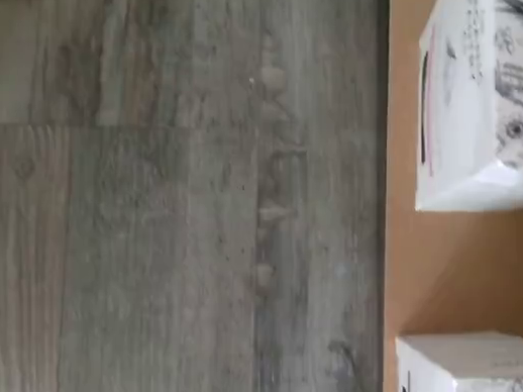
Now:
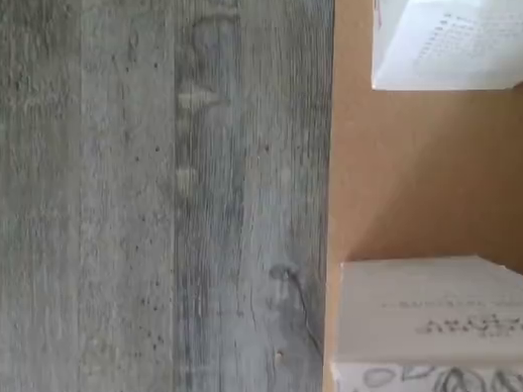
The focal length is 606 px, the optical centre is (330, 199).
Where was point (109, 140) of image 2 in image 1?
[206, 244]
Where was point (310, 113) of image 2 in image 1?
[358, 223]
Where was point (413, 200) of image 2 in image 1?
[446, 290]
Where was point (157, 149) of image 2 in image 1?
[242, 251]
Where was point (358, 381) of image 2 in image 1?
[468, 388]
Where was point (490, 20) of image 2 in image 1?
[512, 189]
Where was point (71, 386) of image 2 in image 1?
out of view
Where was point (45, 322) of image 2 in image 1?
[151, 389]
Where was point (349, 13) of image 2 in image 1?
[397, 158]
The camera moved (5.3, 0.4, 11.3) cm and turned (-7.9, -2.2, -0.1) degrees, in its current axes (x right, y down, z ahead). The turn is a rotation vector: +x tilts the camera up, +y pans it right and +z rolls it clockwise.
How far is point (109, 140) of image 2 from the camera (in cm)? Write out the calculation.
Match in image 1: (206, 244)
Lens distortion: small
Without the rotation = (206, 244) rotated by (7.9, 2.2, 0.1) degrees = (230, 160)
Parallax in x = 230 − 109 = 121 px
Pixels from centre = 230 − 330 = -100 px
Depth = (focal length × move right − pixels from centre × move ahead) ÷ parallax = (606 × 5.3 − (-100) × 11.3) ÷ 121 = (3211.8 − (-1130)) ÷ 121 = 4341.8 ÷ 121 = 35.9 cm
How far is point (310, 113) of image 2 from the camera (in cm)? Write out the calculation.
Match in image 1: (358, 223)
Lens distortion: small
Without the rotation = (358, 223) rotated by (7.9, 2.2, 0.1) degrees = (382, 139)
Parallax in x = 382 − 310 = 72 px
Pixels from centre = 382 − 330 = 52 px
Depth = (focal length × move right − pixels from centre × move ahead) ÷ parallax = (606 × 5.3 − 52 × 11.3) ÷ 72 = (3211.8 − 587.6) ÷ 72 = 2624.2 ÷ 72 = 36.4 cm
